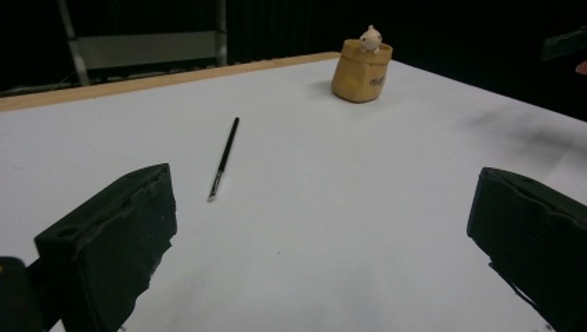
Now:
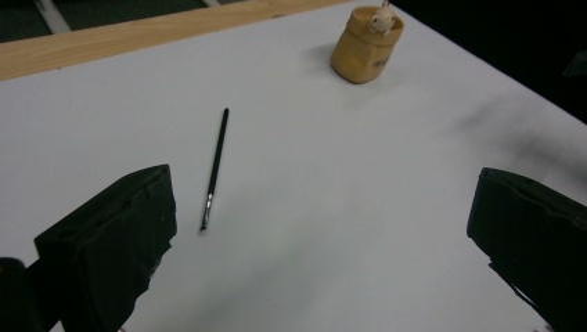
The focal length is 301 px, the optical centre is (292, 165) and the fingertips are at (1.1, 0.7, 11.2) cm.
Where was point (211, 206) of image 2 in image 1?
[219, 184]
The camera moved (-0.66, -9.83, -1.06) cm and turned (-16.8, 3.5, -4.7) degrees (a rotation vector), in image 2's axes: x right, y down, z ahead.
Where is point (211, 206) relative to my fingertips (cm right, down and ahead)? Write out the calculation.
Same point in image 1: (219, 184)
Lens distortion: small
Corrected for the turn = (219, 184) rotated by (16.8, -3.5, 4.7) degrees = (199, 87)
Shift in y = 87 - 206 = -119 px
Pixels from centre = 87 - 165 = -78 px
Depth = (focal length * move down - pixels from centre * move ahead) / shift = (301 * (-9.83) - (-78) * (-1.06)) / (-119) = (-2958.83 - 82.68) / (-119) = -3041.51 / (-119) = 25.6 cm
Right of the camera = (x - centre x) * depth / focal length = (211 - 292) * 25.6 / 301 = -6.9 cm
Down from the camera = (y - centre y) * depth / focal length = (206 - 165) * 25.6 / 301 = 3.5 cm
From the fingertips = (right, down, depth) - fingertips = (-6.9, 3.5, 25.6) - (1.1, 0.7, 11.2) = (-8.0, 2.8, 14.4) cm
If I closed now, would that point be between the fingertips? no
